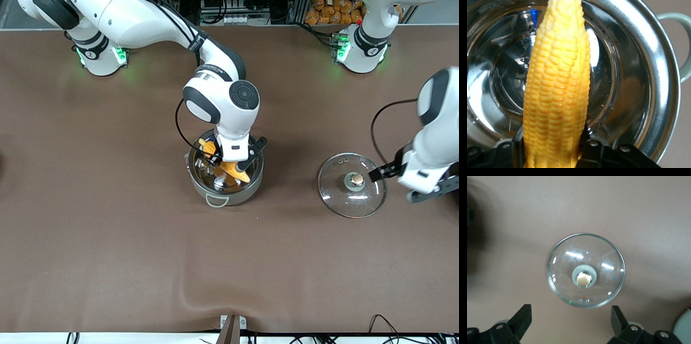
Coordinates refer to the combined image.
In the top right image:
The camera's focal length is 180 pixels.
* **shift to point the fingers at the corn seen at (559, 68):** Right by 1cm, up by 6cm
